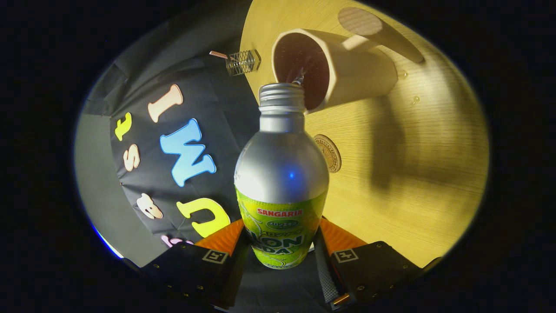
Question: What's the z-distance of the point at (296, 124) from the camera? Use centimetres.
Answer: Measured from the camera, the point at (296, 124) is 8.1 centimetres away.

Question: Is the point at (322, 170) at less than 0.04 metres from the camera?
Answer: No

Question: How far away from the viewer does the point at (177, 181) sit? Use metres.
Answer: The point at (177, 181) is at a depth of 0.658 metres.

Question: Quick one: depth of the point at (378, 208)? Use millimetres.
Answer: The camera is separated from the point at (378, 208) by 207 millimetres.

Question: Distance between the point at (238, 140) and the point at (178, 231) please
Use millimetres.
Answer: The vector from the point at (238, 140) to the point at (178, 231) has a length of 856 millimetres.

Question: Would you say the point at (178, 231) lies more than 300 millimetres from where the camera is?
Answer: Yes

